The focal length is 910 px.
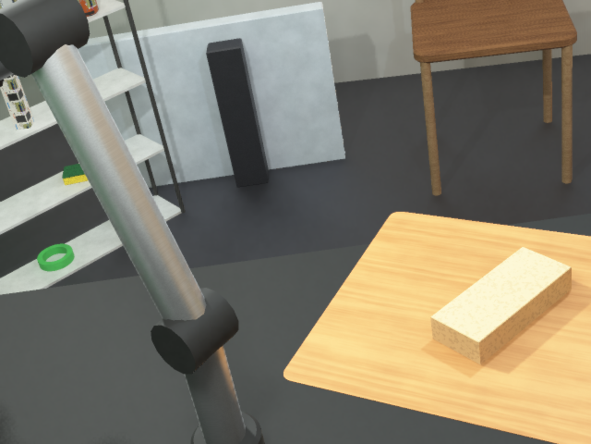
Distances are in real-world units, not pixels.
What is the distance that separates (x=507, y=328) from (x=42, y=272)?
2.004 metres

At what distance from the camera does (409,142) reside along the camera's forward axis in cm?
303.6

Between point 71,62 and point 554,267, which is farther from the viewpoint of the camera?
point 554,267

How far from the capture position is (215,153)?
2.996 meters

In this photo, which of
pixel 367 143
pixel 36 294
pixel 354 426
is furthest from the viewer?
pixel 367 143

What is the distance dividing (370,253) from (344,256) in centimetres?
3.3

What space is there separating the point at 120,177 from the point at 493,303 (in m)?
0.453

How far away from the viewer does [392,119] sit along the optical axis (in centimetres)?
319.1

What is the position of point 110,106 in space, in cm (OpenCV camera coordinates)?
(-58.8, -36.5, 290.1)

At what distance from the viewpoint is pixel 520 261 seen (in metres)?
1.053

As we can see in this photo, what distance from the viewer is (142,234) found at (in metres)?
0.771

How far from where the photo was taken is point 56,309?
117.9cm

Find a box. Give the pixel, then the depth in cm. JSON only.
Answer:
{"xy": [500, 304], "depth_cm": 99.5}

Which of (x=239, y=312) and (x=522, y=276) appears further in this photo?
(x=239, y=312)

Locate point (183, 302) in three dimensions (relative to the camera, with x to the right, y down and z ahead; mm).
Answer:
(-98, 70, 795)

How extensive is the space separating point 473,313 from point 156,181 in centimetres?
217.7

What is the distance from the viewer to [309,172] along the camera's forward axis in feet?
9.777

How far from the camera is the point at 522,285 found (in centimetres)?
101.6
